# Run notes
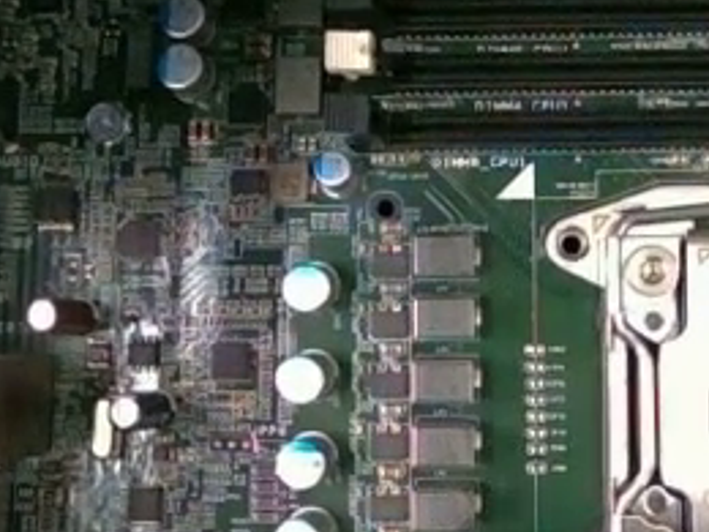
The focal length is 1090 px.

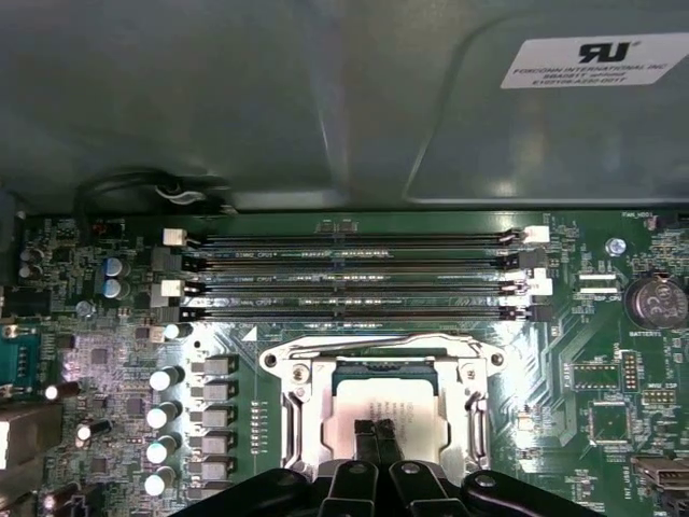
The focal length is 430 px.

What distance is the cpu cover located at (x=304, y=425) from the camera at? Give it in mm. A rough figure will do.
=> 171
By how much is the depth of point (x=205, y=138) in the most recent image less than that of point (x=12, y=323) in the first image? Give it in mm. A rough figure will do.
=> 78
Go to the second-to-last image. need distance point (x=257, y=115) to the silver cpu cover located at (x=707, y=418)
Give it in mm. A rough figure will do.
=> 92
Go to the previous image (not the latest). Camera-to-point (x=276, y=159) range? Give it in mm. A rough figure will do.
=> 191
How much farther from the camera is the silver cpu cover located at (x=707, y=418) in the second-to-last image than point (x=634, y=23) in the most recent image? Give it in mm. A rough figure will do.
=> 104
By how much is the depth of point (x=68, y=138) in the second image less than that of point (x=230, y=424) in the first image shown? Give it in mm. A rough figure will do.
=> 74
